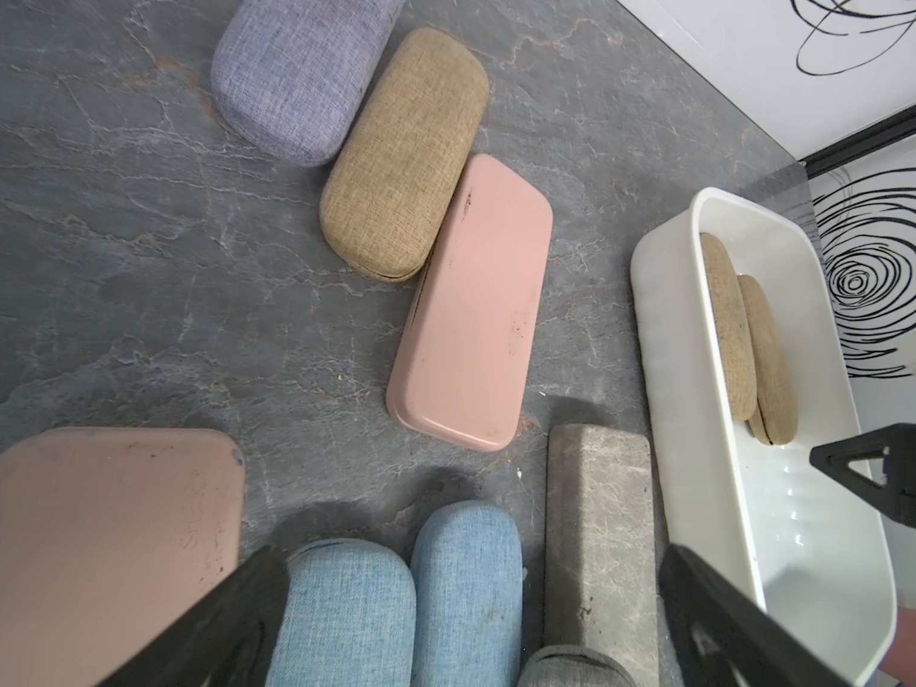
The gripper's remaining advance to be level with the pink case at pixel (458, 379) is 11.1 centimetres.
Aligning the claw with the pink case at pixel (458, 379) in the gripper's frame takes 0.9 centimetres left and 2.5 centimetres down.
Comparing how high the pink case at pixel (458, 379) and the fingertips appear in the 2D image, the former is higher.
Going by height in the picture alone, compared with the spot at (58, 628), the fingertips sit higher.
